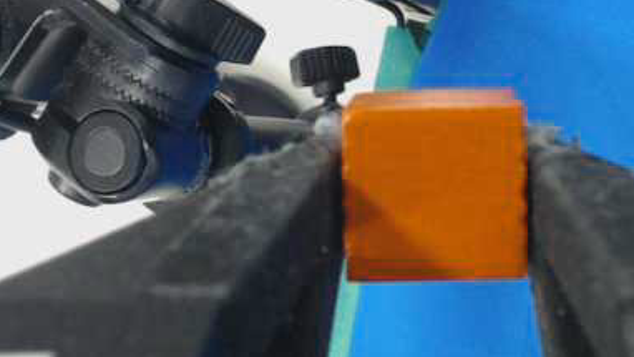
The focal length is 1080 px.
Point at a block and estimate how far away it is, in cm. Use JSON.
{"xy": [434, 185], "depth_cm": 13.3}
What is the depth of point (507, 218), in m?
0.13
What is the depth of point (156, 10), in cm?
27.7
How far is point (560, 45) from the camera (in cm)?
39.8
